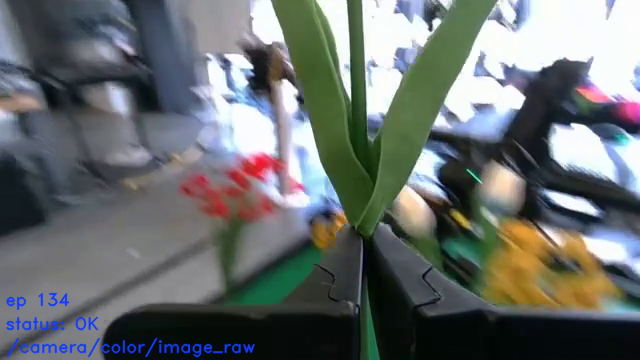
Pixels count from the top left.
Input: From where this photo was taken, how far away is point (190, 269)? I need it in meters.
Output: Approximately 2.01 m
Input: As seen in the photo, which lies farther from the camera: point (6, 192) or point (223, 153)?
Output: Point (223, 153)
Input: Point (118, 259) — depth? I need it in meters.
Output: Approximately 2.08 m
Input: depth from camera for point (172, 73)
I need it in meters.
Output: Approximately 4.86 m
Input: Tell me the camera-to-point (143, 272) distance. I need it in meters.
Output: Approximately 1.98 m
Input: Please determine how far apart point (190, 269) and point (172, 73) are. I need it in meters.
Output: Approximately 3.88 m
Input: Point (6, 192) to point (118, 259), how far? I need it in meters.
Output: Approximately 0.98 m
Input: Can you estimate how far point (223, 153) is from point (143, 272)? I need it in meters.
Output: Approximately 1.99 m
